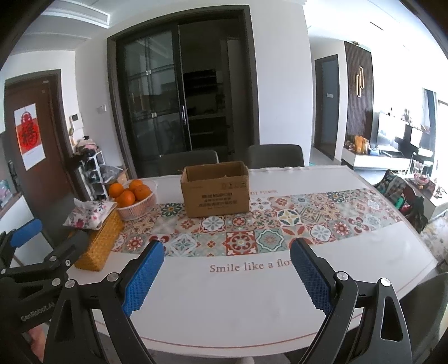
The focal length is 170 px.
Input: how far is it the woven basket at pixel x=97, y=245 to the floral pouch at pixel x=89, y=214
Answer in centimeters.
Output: 11.4 cm.
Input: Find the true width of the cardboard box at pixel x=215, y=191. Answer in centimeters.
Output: 22.7 cm.
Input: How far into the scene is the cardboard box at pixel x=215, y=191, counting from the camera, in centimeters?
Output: 57.7 cm.
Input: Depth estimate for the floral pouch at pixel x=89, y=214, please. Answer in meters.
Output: 0.450 m.
